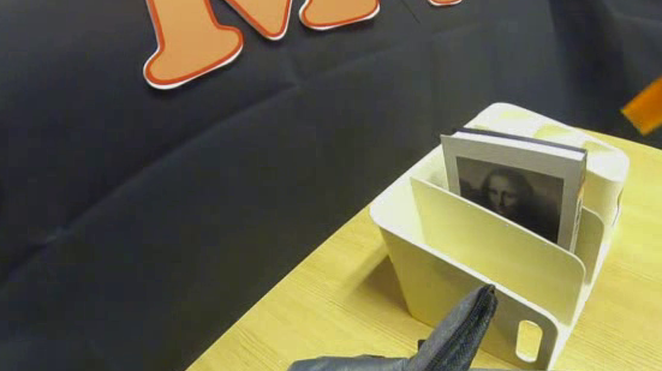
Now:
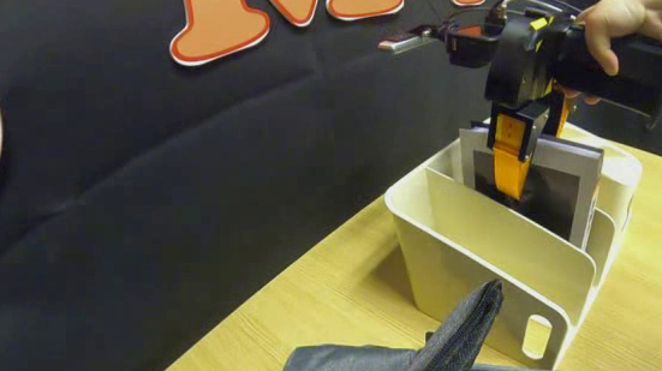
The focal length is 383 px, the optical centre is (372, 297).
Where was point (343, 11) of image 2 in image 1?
[317, 21]
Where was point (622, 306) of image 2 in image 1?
[616, 303]
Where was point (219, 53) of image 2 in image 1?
[194, 73]
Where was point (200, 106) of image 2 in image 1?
[179, 128]
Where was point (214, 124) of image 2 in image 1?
[195, 145]
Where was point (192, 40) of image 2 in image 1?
[165, 62]
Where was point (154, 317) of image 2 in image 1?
[152, 337]
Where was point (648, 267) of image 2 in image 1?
[640, 261]
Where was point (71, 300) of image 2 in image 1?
[70, 327]
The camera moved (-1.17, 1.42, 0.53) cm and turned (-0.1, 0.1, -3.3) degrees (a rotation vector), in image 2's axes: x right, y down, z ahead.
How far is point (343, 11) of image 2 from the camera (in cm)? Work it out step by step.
Match in image 1: (317, 21)
Lens distortion: too large to triangulate
Depth by eye ≈ 37.3 cm
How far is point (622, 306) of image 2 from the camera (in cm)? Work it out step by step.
Match in image 1: (616, 303)
Lens distortion: too large to triangulate
Depth by eye ≈ 46.4 cm
